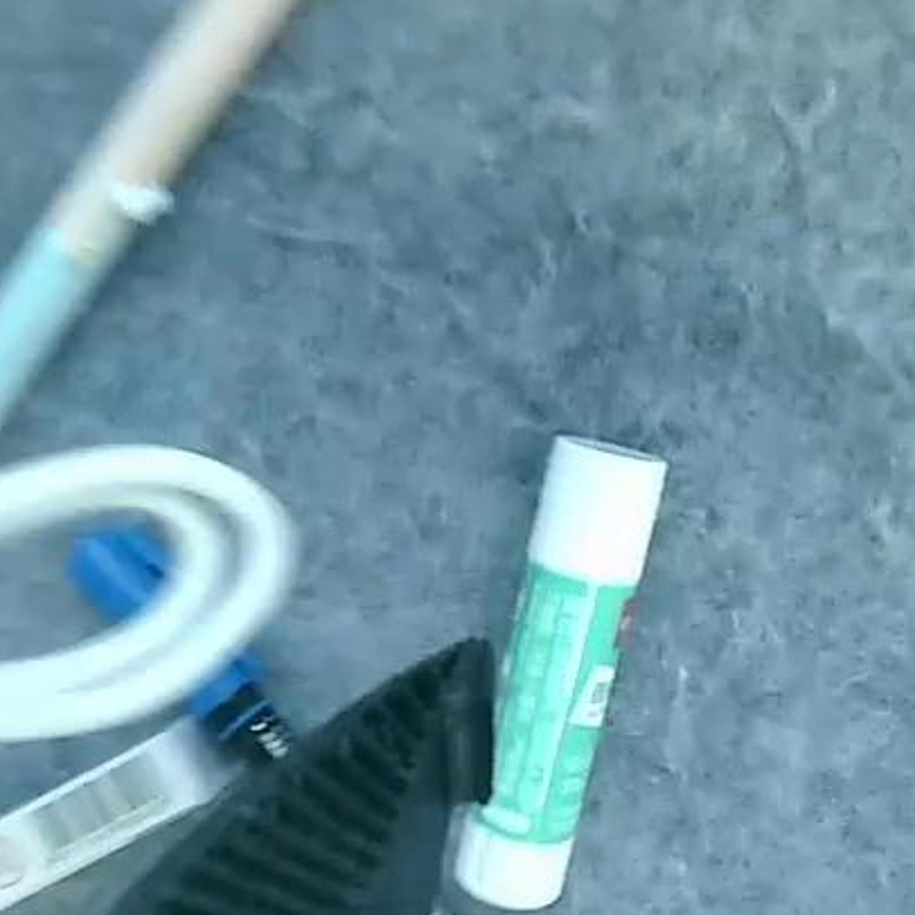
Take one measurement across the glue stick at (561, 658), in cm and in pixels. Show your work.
Real size ≈ 8.3 cm
Endpoints: (502, 909), (613, 444)
Apparent size = √((613 - 502)² + (909 - 444)²) = 478 px
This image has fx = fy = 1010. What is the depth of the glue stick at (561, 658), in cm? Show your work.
Distance = focal length · real size / apparent size = 1010 · 8.3 / 478 = 17.5 cm
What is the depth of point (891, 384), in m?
0.18
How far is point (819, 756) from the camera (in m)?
0.18
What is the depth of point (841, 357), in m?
0.18
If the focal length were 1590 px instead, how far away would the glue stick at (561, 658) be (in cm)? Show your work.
Distance = focal length · real size / apparent size = 1590 · 8.3 / 478 = 27.6 cm
